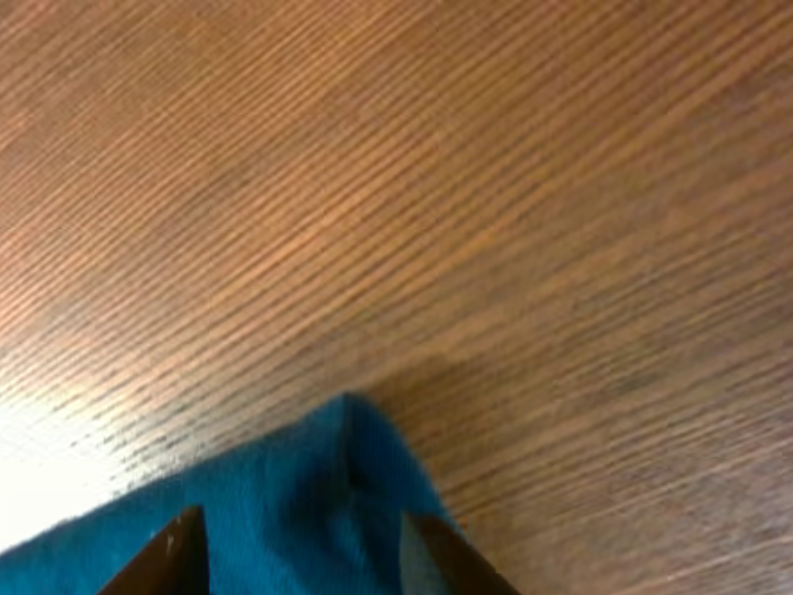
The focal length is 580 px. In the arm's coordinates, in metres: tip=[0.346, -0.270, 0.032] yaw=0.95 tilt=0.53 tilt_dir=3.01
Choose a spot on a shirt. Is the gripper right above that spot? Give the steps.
Shirt: pixel (290, 502)
Spot straight below the gripper: (366, 475)
Gap right in the image ≈ -0.018 m
Gap up in the image ≈ -0.008 m
Image right, in the arm's axes = (cos(yaw), sin(yaw)) = (cos(0.95), sin(0.95)) = (0.582, 0.813)
Image up, in the arm's axes = (-sin(yaw), cos(yaw)) = (-0.813, 0.582)
Move = gap right × image right + gap up × image up = -0.018 × (0.582, 0.813) + (-0.008) × (-0.813, 0.582) = (-0.004, -0.019) m
New position = tip + move = (0.346, -0.270) + (-0.004, -0.019) = (0.342, -0.289) m
Length of the move = √((-0.004)² + (-0.019)²) = 0.019 m
Lined up (within 0.02 m)? 0.019 < 0.02, so yes
